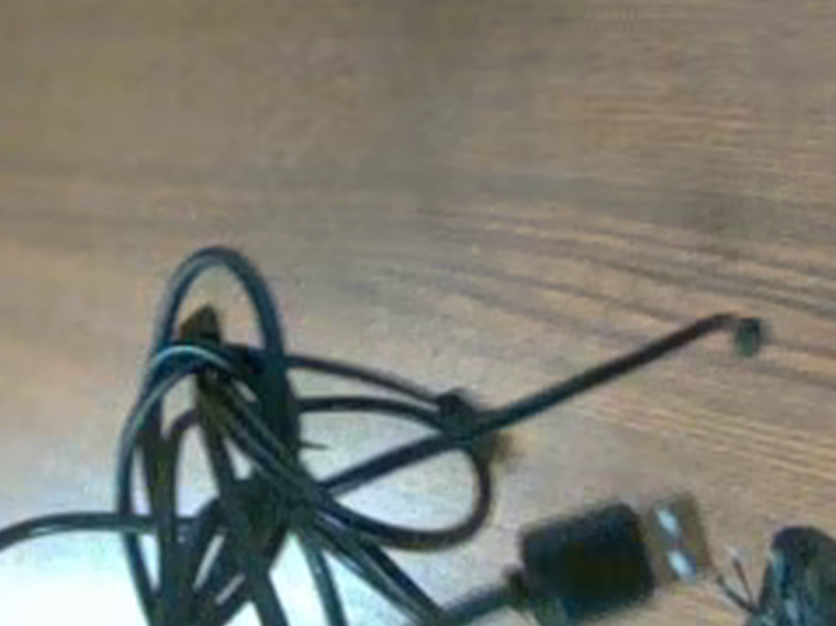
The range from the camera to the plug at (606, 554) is 13.8in.
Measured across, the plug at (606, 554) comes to 1.2in.
